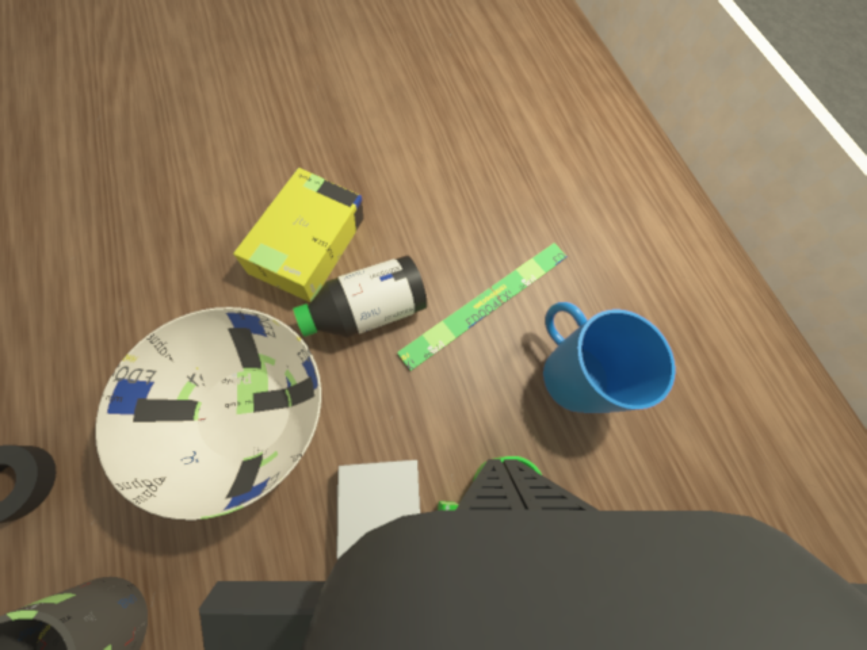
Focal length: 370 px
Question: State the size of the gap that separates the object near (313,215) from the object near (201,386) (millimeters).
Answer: 52 mm

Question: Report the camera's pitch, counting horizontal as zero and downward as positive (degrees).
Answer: 69°

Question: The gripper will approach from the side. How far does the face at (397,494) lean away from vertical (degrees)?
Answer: 90°

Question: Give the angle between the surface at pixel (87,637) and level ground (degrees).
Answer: 89°

